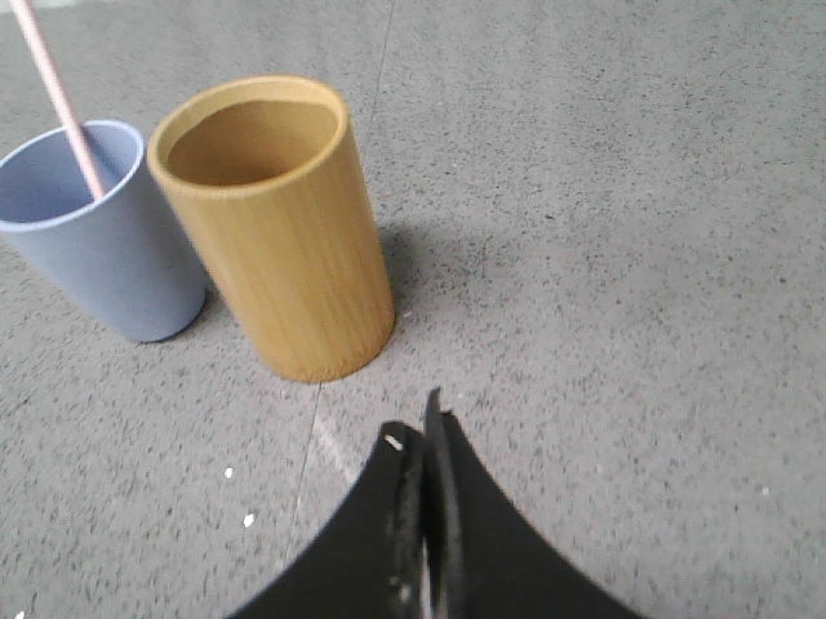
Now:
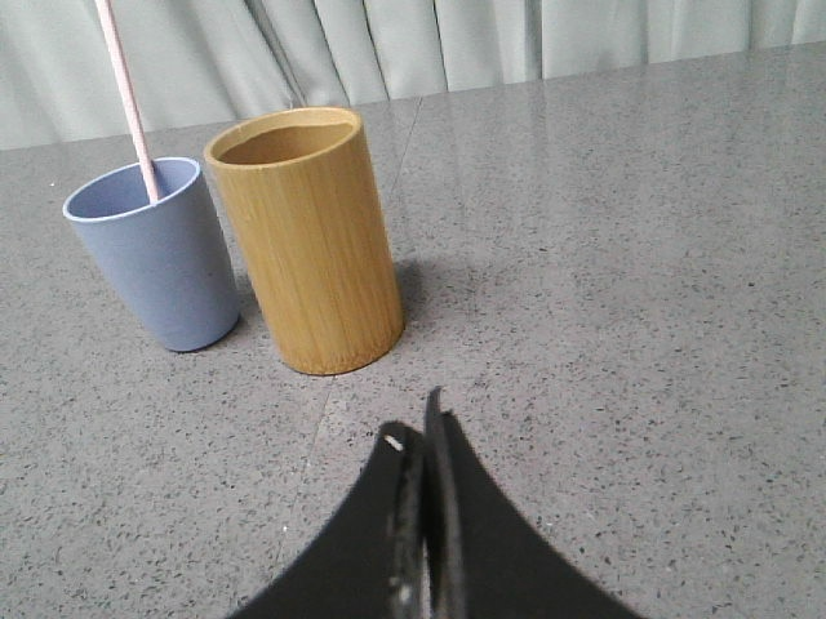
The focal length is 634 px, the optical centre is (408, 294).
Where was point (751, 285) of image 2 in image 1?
[783, 281]
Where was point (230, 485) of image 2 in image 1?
[214, 525]
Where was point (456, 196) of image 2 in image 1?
[448, 131]
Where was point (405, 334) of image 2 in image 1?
[398, 330]
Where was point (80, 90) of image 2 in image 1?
out of view
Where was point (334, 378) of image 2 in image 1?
[321, 387]
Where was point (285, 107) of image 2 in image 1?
out of view
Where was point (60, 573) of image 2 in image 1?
out of view
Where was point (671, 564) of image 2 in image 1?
out of view
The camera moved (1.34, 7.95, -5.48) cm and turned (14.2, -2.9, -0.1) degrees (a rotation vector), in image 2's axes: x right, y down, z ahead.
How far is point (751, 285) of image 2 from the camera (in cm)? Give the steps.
Match in image 1: (783, 281)
Lens distortion: small
Without the rotation = (783, 281) rotated by (-14.2, 2.9, 0.1) degrees = (839, 444)
Parallax in y = 444 - 285 = 159 px
Pixels from centre = 444 - 294 = 150 px
Depth = (focal length * move down - pixels from centre * move ahead) / parallax = (634 * 7.95 - 150 * (-5.48)) / 159 = (5040.3 - (-822)) / 159 = 5862.3 / 159 = 36.9 cm
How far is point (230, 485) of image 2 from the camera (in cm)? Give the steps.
Match in image 1: (214, 525)
Lens distortion: small
Without the rotation = (214, 525) rotated by (-14.2, 2.9, 0.1) degrees = (225, 719)
Parallax in y = 719 - 485 = 234 px
Pixels from centre = 719 - 294 = 425 px
Depth = (focal length * move down - pixels from centre * move ahead) / parallax = (634 * 7.95 - 425 * (-5.48)) / 234 = (5040.3 - (-2329)) / 234 = 7369.3 / 234 = 31.5 cm
